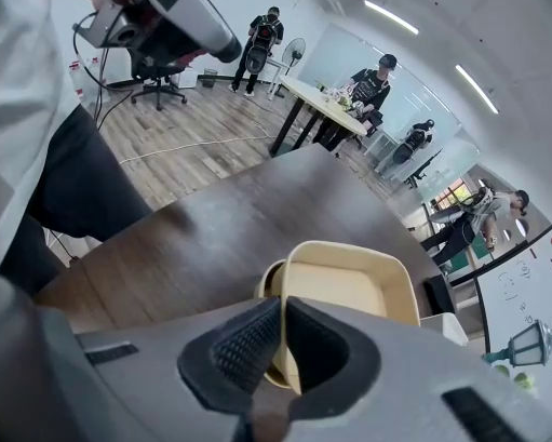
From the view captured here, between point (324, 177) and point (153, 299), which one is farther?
point (324, 177)

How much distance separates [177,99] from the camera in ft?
5.37

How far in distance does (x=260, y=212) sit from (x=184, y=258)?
122mm

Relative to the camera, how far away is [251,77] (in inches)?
92.98

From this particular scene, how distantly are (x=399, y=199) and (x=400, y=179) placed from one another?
4.171 feet

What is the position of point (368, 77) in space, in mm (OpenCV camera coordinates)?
(1080, -1690, 1356)

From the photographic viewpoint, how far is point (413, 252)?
39.5cm

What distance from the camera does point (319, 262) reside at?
14.5cm

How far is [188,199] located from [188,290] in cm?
11.4

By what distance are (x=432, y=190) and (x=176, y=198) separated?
594.8 centimetres

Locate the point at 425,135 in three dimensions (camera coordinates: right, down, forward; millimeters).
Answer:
(2893, -1654, 2238)

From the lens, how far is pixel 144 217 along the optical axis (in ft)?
0.53

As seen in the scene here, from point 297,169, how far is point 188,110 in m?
2.05

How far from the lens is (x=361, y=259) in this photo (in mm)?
148

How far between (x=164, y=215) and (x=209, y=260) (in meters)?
0.08

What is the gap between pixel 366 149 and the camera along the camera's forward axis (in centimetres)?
362.3

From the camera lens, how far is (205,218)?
0.20m

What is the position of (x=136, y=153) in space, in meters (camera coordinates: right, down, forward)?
(-1.121, -0.527, 1.024)

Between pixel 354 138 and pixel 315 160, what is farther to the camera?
pixel 354 138

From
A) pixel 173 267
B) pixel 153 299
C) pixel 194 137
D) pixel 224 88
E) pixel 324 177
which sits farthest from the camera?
pixel 224 88

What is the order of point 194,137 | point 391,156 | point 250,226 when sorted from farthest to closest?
point 391,156, point 194,137, point 250,226

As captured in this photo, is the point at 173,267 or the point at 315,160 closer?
the point at 173,267

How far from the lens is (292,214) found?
0.26 meters
